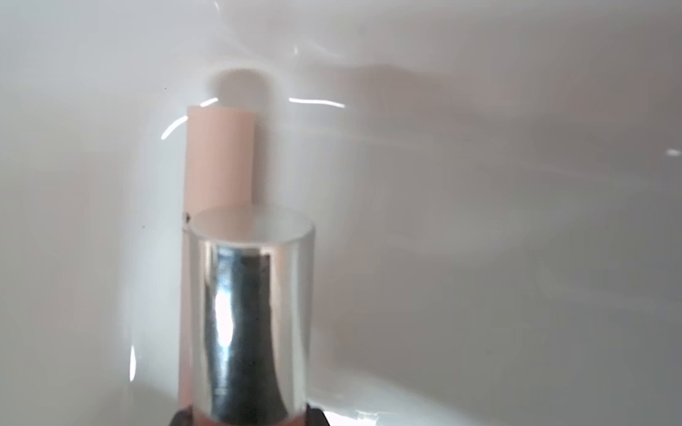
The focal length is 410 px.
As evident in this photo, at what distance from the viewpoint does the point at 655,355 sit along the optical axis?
0.10 m

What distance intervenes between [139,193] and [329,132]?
2.38 inches

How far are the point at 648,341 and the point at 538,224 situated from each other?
0.094 ft

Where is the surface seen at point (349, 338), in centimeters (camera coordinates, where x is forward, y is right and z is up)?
(11.6, 0.1, -3.2)

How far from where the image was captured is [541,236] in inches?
3.97

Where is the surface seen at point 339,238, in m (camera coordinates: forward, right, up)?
(0.112, -0.001, -0.006)

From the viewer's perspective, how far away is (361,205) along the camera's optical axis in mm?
110

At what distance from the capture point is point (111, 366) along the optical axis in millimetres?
126

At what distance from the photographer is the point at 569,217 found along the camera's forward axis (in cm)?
9.9

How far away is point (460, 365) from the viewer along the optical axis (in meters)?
0.11

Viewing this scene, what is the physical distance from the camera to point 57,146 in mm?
89

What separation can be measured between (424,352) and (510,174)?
0.148 ft

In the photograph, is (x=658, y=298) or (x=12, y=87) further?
(x=658, y=298)

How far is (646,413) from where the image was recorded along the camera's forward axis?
4.00 inches

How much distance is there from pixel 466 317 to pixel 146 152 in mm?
94

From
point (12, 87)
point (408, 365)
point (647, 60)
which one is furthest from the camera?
point (408, 365)

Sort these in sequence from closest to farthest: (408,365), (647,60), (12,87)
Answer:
(12,87)
(647,60)
(408,365)

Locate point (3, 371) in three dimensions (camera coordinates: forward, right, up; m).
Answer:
(0.093, -0.088, -0.039)

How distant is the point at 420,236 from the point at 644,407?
0.05 meters

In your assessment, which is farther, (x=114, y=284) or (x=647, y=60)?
(x=114, y=284)

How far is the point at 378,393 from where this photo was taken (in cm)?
11.6

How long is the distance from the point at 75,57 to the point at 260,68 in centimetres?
4.8
